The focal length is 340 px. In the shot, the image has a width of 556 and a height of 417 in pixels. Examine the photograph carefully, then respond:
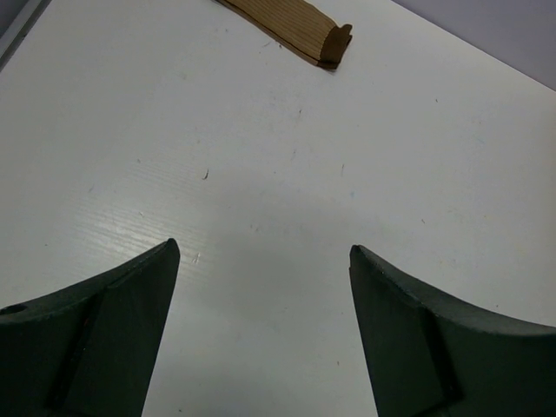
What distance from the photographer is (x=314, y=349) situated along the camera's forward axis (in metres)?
0.352

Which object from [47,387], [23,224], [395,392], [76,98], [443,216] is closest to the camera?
[47,387]

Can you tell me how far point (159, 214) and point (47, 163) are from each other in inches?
4.48

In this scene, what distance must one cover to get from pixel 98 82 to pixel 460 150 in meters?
0.475

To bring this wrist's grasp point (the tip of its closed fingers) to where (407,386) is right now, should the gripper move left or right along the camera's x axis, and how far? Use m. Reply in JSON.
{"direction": "right", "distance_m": 0.038}

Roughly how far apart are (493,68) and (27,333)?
0.692 m

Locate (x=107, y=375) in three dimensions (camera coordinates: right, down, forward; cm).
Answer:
(-4.5, 4.4, 8.9)

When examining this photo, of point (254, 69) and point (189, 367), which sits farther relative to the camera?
point (254, 69)

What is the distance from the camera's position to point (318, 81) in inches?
17.37

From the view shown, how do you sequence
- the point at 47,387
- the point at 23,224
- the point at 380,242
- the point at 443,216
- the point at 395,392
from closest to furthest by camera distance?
1. the point at 47,387
2. the point at 395,392
3. the point at 23,224
4. the point at 380,242
5. the point at 443,216

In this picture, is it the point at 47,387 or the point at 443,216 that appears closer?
the point at 47,387

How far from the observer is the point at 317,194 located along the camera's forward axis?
399 millimetres

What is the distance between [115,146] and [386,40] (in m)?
0.405

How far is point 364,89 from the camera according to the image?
0.462 metres

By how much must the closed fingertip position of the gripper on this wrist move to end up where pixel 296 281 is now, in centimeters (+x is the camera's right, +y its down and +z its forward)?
(2.7, 5.8, 21.6)

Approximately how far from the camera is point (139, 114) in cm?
36.0

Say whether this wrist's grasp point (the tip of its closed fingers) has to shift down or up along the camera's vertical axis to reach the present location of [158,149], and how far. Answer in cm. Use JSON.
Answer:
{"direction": "up", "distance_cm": 8.2}

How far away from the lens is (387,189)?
0.430 m

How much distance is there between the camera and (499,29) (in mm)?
524

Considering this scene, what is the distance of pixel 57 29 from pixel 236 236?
0.291m

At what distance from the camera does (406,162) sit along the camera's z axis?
451mm

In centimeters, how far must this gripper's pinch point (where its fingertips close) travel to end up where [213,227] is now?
21.2

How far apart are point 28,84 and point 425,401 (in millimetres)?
417

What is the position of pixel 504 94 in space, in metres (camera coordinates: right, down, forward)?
(0.371, -0.190, 0.549)

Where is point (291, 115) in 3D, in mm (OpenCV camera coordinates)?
(18, -116, 416)

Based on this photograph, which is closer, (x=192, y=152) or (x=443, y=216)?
(x=192, y=152)

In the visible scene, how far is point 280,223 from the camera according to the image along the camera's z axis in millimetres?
376
